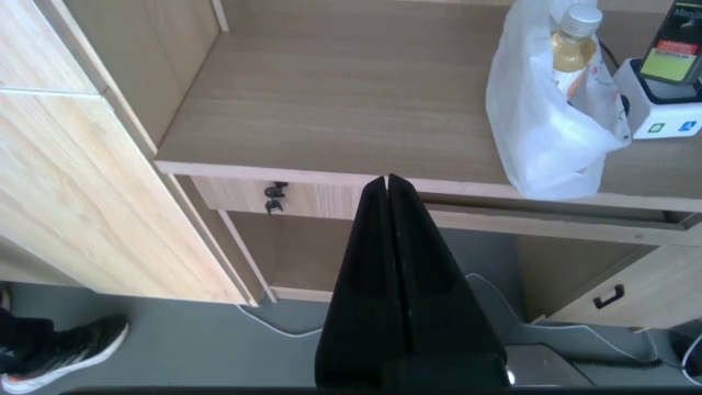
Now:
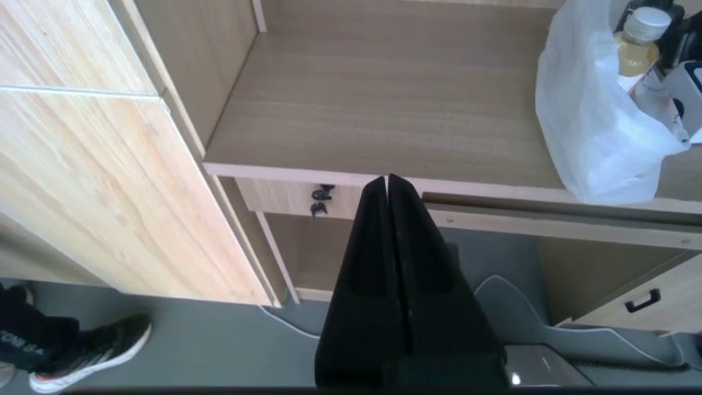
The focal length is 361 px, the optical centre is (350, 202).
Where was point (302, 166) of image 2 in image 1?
[251, 163]
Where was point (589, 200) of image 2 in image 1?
[532, 195]
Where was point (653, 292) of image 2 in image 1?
[617, 288]
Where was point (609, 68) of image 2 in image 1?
[543, 64]
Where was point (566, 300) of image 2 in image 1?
[539, 297]
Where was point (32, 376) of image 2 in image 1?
[4, 377]
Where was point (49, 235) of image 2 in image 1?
[16, 235]
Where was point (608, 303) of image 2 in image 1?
[577, 299]
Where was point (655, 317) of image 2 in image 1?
[627, 313]
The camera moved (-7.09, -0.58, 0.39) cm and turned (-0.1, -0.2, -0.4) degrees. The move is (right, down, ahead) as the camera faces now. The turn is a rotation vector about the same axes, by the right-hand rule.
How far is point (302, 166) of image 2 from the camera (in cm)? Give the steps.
Same point in image 1: (251, 163)
Lens distortion: small
Corrected for the turn = (251, 163) rotated by (0.1, 0.2, 0.4) degrees = (253, 162)
Parallax in x = 253 - 302 = -49 px
Pixels from centre = 253 - 350 = -97 px
Depth = (focal length * move right - pixels from centre * move ahead) / parallax = (361 * (-7.09) - (-97) * 0.39) / (-49) = (-2559.49 - (-37.83)) / (-49) = -2521.66 / (-49) = 51.5 cm
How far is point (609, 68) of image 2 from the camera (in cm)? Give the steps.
Same point in image 1: (543, 64)
Lens distortion: small
Corrected for the turn = (543, 64) rotated by (0.1, 0.2, 0.4) degrees = (546, 64)
Parallax in x = 546 - 609 = -63 px
Pixels from centre = 546 - 350 = 196 px
Depth = (focal length * move right - pixels from centre * move ahead) / parallax = (361 * (-7.09) - 196 * 0.39) / (-63) = (-2559.49 - 76.44) / (-63) = -2635.93 / (-63) = 41.8 cm
